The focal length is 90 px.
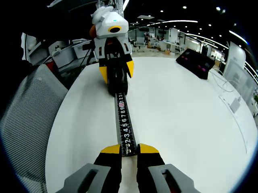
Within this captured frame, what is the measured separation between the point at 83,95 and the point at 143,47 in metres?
4.477

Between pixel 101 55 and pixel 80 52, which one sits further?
pixel 80 52

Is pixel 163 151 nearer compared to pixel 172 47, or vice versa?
pixel 163 151

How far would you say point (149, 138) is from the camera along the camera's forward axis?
5.20 inches

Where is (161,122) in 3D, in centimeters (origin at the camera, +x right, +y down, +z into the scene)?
(6.0, 3.8, 15.3)

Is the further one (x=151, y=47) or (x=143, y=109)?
(x=151, y=47)

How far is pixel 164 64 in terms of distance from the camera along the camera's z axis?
378mm

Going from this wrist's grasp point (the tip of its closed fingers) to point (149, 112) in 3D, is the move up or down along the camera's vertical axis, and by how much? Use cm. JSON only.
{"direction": "up", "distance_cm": 4.2}

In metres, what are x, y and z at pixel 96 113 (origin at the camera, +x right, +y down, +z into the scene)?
(-0.074, 0.024, 0.177)

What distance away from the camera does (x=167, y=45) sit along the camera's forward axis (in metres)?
3.195

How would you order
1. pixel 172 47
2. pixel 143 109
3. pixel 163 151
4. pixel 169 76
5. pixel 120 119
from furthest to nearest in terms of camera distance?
pixel 172 47 → pixel 169 76 → pixel 143 109 → pixel 120 119 → pixel 163 151

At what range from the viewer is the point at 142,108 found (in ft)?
0.595

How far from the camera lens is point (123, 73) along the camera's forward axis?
19.8cm

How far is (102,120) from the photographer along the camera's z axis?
0.535 ft

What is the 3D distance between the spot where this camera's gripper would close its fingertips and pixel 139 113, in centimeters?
6.3

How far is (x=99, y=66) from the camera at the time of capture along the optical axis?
195 millimetres

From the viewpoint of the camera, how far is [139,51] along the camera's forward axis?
3369 millimetres

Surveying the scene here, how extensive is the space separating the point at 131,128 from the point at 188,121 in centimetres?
12.1

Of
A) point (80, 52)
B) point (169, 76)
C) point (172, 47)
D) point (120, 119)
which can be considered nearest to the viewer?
point (120, 119)

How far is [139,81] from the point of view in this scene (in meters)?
0.260

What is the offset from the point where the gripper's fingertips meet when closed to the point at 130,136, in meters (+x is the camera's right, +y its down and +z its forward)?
(-0.004, -0.010, 0.000)

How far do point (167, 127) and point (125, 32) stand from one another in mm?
231

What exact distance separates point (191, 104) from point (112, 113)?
0.199 metres

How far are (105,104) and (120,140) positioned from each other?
0.102 m

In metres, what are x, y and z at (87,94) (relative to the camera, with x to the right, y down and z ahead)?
(-0.124, -0.024, 0.229)

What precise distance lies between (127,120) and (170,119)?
0.086 meters

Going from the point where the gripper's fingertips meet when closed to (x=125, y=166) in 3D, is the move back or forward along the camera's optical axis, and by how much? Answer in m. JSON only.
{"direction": "back", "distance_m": 0.026}
